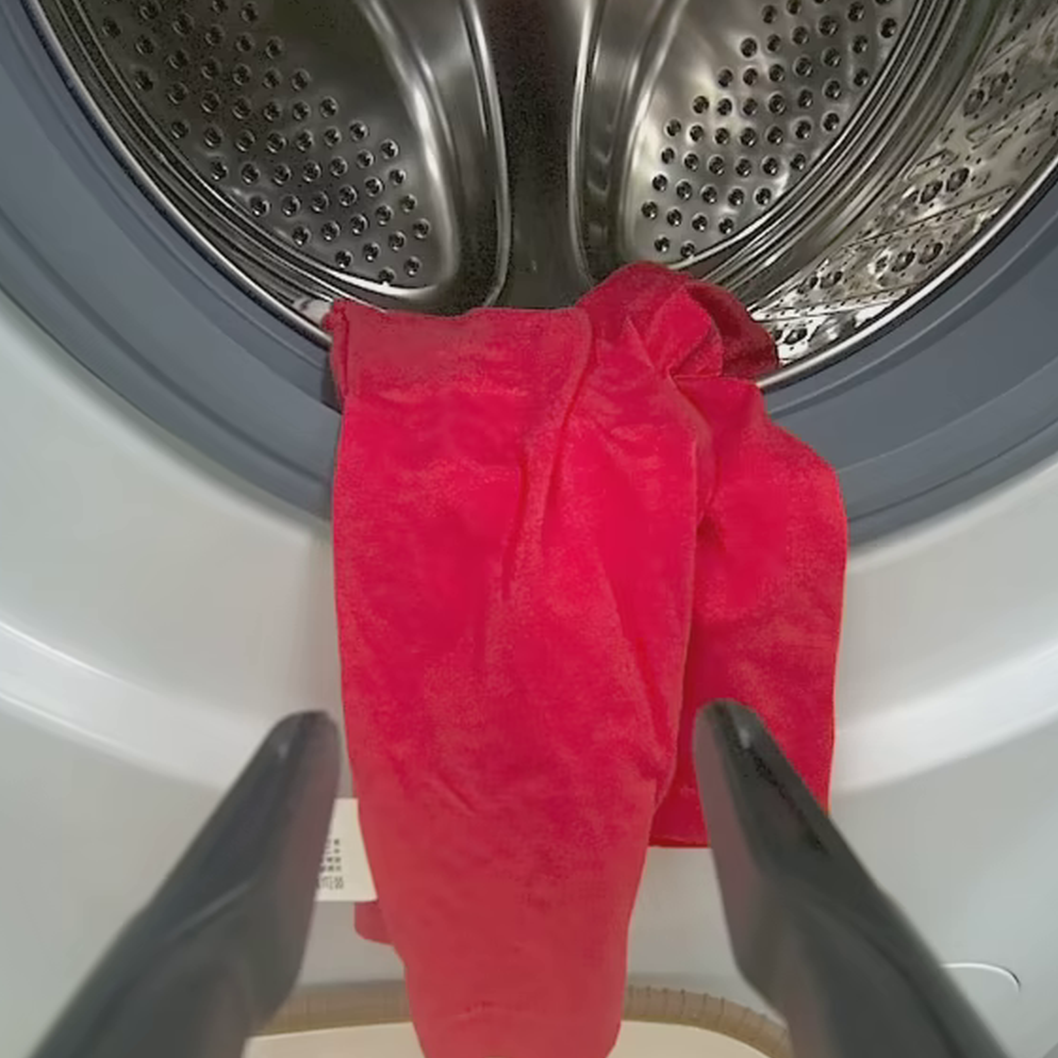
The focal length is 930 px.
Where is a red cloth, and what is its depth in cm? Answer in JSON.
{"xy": [591, 519], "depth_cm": 19.8}
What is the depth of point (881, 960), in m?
0.066
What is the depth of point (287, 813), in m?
0.086
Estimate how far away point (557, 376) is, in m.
0.213
